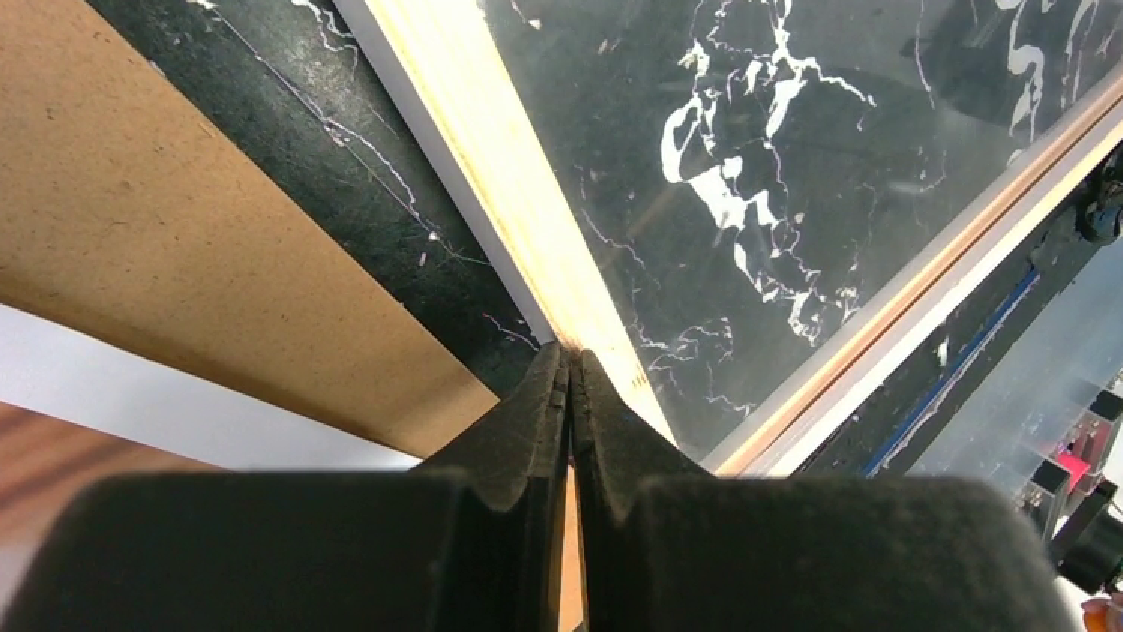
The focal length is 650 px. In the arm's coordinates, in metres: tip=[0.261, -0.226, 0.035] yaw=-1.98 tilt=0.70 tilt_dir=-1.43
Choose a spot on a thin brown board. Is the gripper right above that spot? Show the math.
Thin brown board: pixel (132, 234)
Where the gripper would land: (536, 327)
Error right in the picture ≈ -0.072 m
Error up in the picture ≈ 0.045 m
Picture right, in the arm's axes = (cos(yaw), sin(yaw)) = (cos(-1.98), sin(-1.98)) = (-0.398, -0.917)
Picture up, in the arm's axes = (-sin(yaw), cos(yaw)) = (0.917, -0.398)
Move = error right × picture right + error up × picture up = -0.072 × (-0.398, -0.917) + 0.045 × (0.917, -0.398) = (0.070, 0.048) m
New position = tip + move = (0.261, -0.226) + (0.070, 0.048) = (0.331, -0.178) m
Distance to move = √(0.070² + 0.048²) = 0.085 m
Lined up (within 0.02 m)? 0.085 ≥ 0.02, so no
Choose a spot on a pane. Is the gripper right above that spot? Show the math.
Pane: pixel (794, 72)
Where the gripper would land: (536, 327)
Error right in the picture ≈ 0.087 m
Error up in the picture ≈ 0.050 m
Picture right, in the arm's axes = (cos(yaw), sin(yaw)) = (cos(-1.98), sin(-1.98)) = (-0.398, -0.917)
Picture up, in the arm's axes = (-sin(yaw), cos(yaw)) = (0.917, -0.398)
Move = error right × picture right + error up × picture up = 0.087 × (-0.398, -0.917) + 0.050 × (0.917, -0.398) = (0.011, -0.100) m
New position = tip + move = (0.261, -0.226) + (0.011, -0.100) = (0.272, -0.326) m
Distance to move = √(0.011² + (-0.100)²) = 0.101 m
Lined up (within 0.02 m)? 0.101 ≥ 0.02, so no
